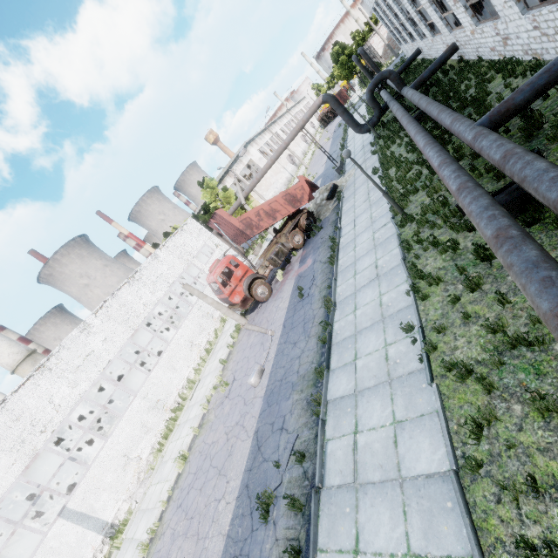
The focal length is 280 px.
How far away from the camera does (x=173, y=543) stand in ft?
30.3

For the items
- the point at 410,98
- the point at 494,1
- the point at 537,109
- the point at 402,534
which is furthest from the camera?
the point at 410,98

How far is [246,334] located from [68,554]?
12.3m

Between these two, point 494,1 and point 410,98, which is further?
point 410,98

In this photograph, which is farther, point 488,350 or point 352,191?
point 352,191

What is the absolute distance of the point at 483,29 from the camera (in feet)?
40.1

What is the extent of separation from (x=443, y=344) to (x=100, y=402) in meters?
36.2

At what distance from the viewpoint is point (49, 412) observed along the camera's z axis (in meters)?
14.3

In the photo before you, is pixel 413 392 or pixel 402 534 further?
pixel 413 392

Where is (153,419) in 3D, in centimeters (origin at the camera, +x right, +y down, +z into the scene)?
(-770, 861, 1706)

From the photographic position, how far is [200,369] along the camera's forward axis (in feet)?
64.8

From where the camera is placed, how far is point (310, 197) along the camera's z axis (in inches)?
757

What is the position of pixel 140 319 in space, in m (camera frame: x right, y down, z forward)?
(-9.84, 2.89, 19.88)

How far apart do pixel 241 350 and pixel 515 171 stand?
45.3 feet

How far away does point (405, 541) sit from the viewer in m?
4.37

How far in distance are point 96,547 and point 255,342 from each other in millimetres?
11733

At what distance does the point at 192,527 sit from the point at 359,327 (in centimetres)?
837

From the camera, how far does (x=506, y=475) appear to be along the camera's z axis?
12.9 feet

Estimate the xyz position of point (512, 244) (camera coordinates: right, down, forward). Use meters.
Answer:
(3.90, -0.58, 4.66)

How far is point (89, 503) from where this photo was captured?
13.5 meters

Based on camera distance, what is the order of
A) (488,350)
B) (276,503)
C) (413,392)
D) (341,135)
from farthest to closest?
(341,135) > (276,503) > (413,392) > (488,350)

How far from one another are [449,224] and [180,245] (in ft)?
75.0

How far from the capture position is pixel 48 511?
80.2 ft
